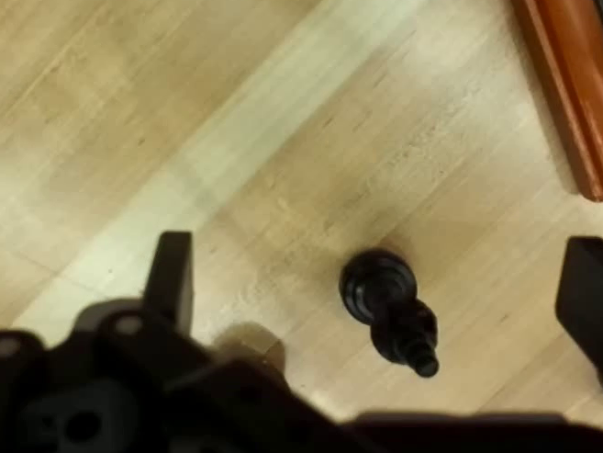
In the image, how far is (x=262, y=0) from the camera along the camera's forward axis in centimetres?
22.9

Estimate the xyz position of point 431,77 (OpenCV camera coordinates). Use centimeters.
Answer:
(4.6, -5.3, 24.1)

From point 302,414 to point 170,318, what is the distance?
0.041m

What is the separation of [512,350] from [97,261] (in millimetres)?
163

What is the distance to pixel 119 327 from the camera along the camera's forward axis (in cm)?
11.1

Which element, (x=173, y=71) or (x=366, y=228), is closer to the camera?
(x=173, y=71)

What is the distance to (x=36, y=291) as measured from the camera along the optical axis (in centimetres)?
25.0

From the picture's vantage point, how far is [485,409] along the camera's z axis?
0.911 feet

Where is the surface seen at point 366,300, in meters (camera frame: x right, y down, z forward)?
(0.023, 0.026, 0.245)

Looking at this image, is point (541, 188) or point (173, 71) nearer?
point (173, 71)

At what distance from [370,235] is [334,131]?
1.64 inches

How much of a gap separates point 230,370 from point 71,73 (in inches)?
6.64

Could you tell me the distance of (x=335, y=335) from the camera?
0.265m

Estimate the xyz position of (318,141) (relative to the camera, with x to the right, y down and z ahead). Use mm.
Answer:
(6, -31, 244)

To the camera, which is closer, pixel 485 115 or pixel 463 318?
pixel 485 115

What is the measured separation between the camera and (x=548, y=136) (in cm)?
25.0

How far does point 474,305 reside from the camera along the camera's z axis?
265mm

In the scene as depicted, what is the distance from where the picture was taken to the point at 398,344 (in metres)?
0.207

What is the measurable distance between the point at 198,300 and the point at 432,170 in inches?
3.94

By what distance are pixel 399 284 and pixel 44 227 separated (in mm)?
131

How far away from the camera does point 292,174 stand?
0.246 m
